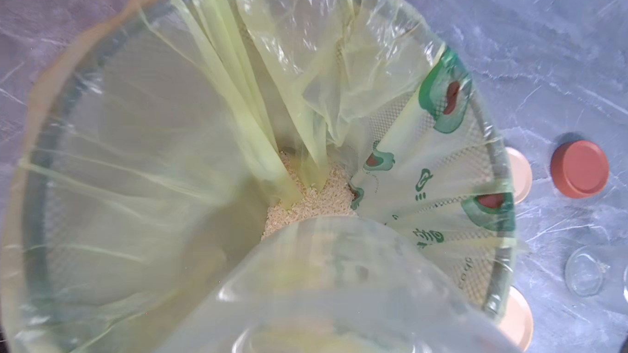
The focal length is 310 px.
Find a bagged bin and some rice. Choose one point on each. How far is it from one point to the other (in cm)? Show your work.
Bagged bin: pixel (248, 64), depth ≈ 18.2 cm
Rice: pixel (327, 202), depth ≈ 38.0 cm
Gap across the image ≈ 8.4 cm
Depth gap = 38.0 - 18.2 = 19.8 cm
Distance = √(gap across the image² + depth gap²) = √(8.4² + 19.8²) = 21.5 cm
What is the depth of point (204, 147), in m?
0.205
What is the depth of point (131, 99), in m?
0.152
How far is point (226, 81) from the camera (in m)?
0.184
